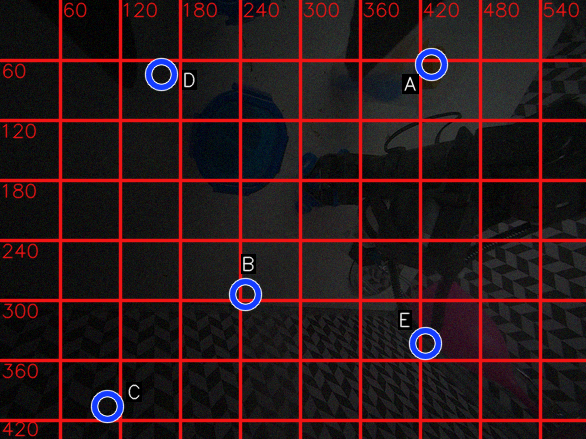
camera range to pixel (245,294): 18.8 inches
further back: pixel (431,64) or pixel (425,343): pixel (425,343)
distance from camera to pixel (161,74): 10.5 inches
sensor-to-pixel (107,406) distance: 10.7 inches
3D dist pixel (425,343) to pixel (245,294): 20.2 inches
